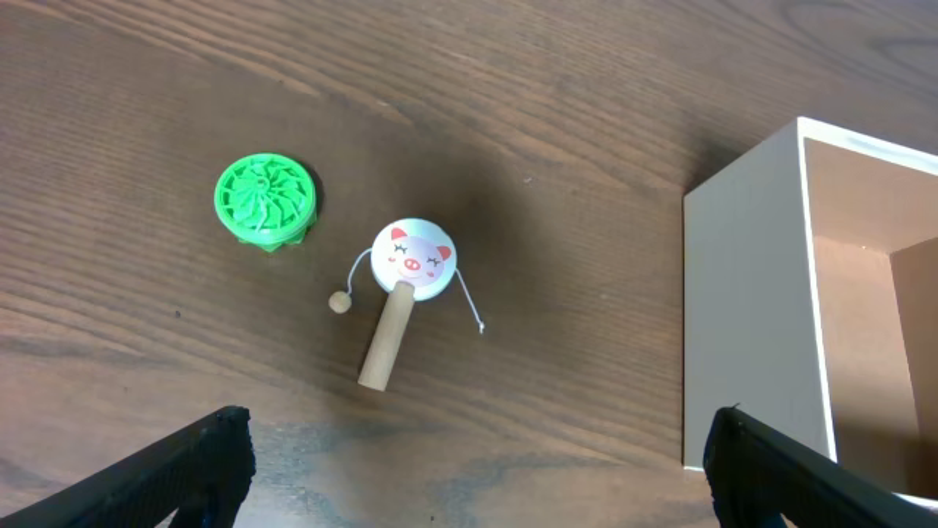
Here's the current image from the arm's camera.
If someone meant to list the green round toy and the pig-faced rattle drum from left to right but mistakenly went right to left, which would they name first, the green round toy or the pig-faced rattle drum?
the pig-faced rattle drum
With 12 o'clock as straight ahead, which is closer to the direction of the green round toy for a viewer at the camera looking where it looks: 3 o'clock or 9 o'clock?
9 o'clock
